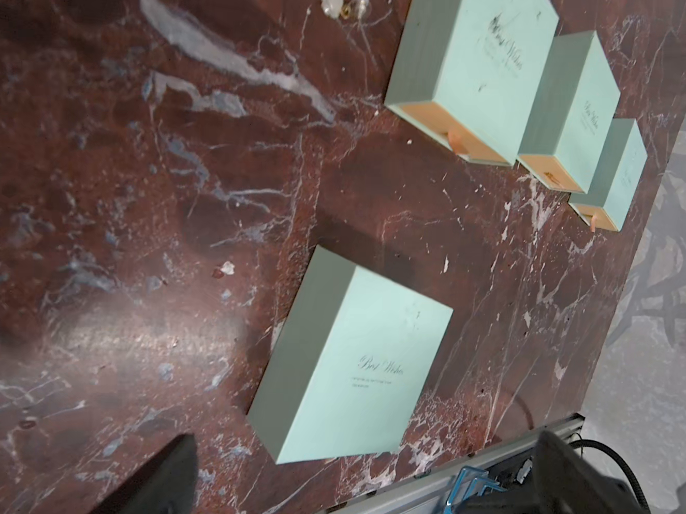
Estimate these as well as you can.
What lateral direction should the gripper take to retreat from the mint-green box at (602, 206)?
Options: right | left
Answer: left
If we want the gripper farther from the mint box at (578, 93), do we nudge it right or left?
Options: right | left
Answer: left
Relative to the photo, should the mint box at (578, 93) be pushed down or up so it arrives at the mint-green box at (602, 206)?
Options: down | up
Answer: down
